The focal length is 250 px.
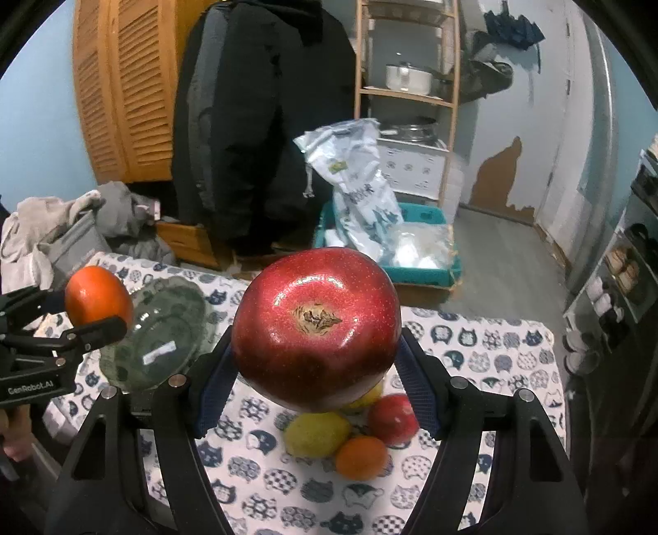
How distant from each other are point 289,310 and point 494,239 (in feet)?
5.097

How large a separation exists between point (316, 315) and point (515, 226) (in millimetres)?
1864

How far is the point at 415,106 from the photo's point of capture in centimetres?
78.8

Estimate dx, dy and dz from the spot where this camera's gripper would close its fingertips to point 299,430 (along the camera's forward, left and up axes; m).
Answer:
(0.113, 0.022, -0.149)

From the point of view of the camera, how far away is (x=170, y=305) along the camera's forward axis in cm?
44.7

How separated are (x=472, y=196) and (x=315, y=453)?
5.576ft

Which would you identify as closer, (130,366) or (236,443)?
(236,443)

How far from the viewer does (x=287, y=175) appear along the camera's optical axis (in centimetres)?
64.4

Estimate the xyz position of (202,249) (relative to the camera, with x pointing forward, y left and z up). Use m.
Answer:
(0.956, 0.467, 0.068)

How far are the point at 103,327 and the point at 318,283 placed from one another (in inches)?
6.11

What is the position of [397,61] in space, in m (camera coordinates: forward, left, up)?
(0.699, -0.305, 0.781)

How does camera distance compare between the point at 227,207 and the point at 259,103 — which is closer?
the point at 259,103

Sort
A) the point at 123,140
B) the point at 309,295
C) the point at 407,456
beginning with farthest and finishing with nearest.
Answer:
the point at 123,140, the point at 407,456, the point at 309,295

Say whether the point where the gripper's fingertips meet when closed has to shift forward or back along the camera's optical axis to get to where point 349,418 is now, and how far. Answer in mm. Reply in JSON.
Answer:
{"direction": "forward", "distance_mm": 172}

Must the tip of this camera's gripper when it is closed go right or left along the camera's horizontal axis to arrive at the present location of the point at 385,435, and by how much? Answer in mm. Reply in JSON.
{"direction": "right", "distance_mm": 79}

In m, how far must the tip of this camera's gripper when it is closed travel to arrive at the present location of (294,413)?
0.244

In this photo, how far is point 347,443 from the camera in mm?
238

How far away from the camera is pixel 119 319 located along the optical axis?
0.135m

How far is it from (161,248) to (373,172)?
91.9cm

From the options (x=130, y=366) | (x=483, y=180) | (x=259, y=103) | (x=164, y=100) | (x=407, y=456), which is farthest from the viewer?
(x=483, y=180)

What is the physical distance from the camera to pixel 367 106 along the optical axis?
745 millimetres

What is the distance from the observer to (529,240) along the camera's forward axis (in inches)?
47.72

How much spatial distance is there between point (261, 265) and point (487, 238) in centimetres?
124.1

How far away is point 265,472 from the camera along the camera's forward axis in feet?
0.775

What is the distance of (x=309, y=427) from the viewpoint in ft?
0.800

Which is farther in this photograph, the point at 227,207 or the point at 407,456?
the point at 227,207

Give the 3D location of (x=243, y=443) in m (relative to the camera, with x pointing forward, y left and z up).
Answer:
(0.263, 0.098, -0.232)
